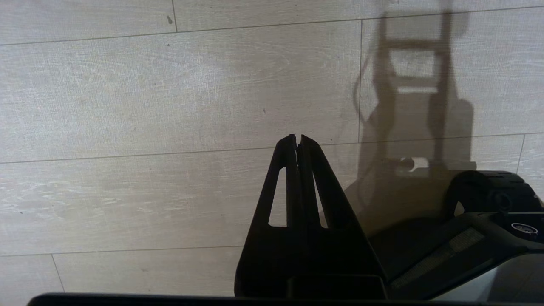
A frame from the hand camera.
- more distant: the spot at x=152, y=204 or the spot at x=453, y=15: spot at x=152, y=204
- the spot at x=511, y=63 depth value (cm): 44
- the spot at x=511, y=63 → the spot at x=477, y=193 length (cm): 21
